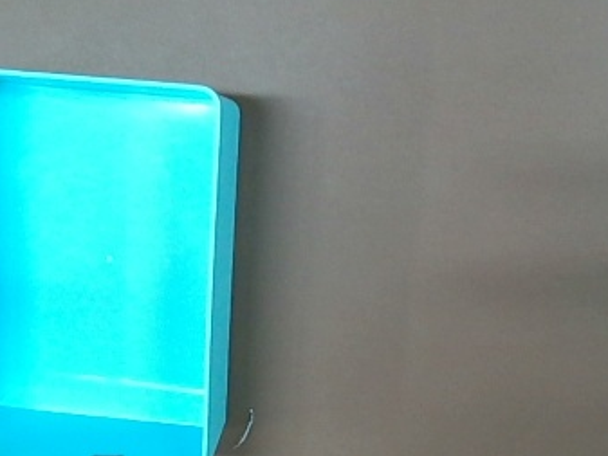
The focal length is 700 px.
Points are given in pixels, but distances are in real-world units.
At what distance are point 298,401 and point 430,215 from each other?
0.210m

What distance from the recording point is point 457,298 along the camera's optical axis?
608mm

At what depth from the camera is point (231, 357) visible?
647 mm

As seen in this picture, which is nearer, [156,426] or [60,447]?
[60,447]

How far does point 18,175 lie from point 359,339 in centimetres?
33.4

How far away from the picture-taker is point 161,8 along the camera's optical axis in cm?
60.1

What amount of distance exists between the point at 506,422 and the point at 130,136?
0.421 m

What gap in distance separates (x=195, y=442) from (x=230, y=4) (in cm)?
38.1

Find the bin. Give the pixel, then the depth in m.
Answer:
[67, 267], 0.652 m

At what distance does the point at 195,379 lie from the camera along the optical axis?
654mm

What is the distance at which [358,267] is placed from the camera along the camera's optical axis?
24.24 inches

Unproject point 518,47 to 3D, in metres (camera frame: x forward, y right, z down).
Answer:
(0.565, 0.178, -0.149)

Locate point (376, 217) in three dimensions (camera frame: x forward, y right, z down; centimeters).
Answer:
(60.6, 6.4, -0.9)

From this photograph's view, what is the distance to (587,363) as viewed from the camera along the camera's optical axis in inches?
23.69

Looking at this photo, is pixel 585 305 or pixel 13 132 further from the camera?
pixel 13 132

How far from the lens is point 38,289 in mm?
659

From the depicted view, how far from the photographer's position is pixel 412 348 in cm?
62.2

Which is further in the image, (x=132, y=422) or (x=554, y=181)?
(x=132, y=422)
